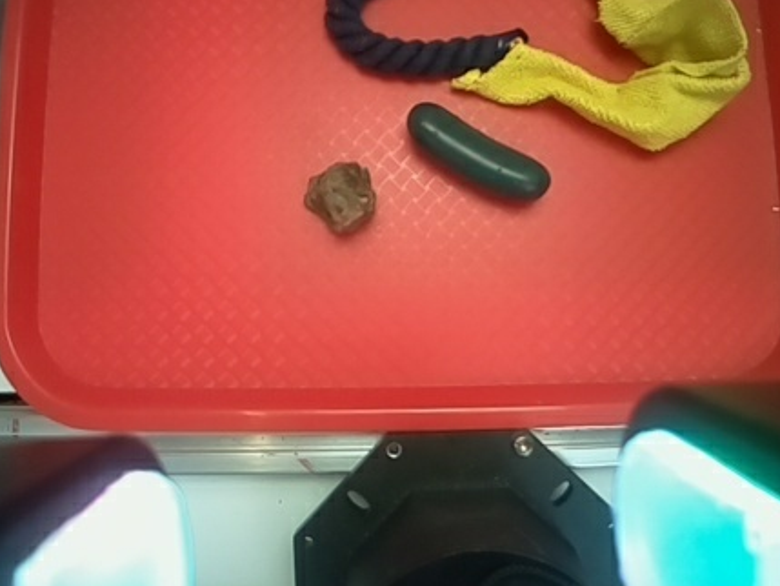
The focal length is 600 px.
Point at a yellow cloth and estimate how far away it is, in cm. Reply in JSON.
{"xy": [655, 110], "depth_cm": 26.7}
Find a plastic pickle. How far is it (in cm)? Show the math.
Position in the image: (477, 153)
Opposite edges: (407, 118), (543, 194)
Span in pixels = √((543 - 407)² + (194 - 118)²) = 156 px
Real span ≈ 7.1 cm
Distance = focal length · real span / span in pixels = 600 · 7.1 / 156 = 27.3 cm
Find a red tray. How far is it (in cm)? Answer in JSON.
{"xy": [130, 348], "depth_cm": 28.7}
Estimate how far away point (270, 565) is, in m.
0.283
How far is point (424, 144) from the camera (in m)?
0.276
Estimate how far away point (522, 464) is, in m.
0.269
